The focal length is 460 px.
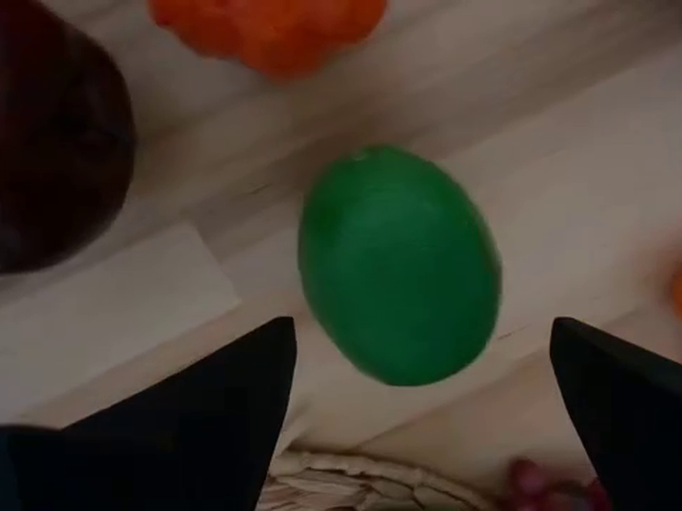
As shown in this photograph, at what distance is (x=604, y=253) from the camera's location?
19.9 centimetres

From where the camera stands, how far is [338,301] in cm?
13.8

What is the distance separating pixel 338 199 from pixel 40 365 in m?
0.15

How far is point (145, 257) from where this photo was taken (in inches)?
7.38

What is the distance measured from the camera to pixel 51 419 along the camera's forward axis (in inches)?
8.30

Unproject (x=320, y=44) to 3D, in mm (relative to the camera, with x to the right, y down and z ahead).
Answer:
(-5, -55, 122)

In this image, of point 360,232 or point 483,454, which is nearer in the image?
point 360,232

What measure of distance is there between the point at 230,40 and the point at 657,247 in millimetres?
198

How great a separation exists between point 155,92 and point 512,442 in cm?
23.0

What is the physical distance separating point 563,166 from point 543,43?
49 millimetres

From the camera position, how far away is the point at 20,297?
19.0 cm

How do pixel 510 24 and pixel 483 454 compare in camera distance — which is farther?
pixel 483 454

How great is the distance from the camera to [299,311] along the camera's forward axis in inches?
7.86

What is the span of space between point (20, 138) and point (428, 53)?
0.417 feet

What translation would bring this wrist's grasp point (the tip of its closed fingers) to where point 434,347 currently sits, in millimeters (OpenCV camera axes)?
(8, 9, 33)

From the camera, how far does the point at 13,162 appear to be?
0.11m

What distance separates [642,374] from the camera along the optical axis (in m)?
0.07

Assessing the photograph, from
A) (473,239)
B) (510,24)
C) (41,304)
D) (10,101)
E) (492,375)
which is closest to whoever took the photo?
(10,101)

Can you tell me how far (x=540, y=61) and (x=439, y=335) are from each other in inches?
4.43

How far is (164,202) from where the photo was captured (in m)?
0.18

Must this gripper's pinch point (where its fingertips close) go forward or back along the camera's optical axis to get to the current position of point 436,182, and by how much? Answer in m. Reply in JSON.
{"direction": "forward", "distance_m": 0.030}

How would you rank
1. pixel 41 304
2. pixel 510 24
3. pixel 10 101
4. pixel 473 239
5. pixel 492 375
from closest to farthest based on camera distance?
pixel 10 101, pixel 473 239, pixel 510 24, pixel 41 304, pixel 492 375

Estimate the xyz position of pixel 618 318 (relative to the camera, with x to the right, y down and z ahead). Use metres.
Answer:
(0.136, 0.031, 0.212)

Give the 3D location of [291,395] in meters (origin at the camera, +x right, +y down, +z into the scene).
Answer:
(-0.022, 0.065, 0.215)

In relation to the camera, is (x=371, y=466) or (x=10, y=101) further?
(x=371, y=466)

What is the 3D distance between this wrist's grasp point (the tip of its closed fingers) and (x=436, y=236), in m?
0.04

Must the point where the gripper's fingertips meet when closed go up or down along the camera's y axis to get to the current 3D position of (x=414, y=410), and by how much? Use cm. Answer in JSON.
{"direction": "down", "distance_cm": 5.6}
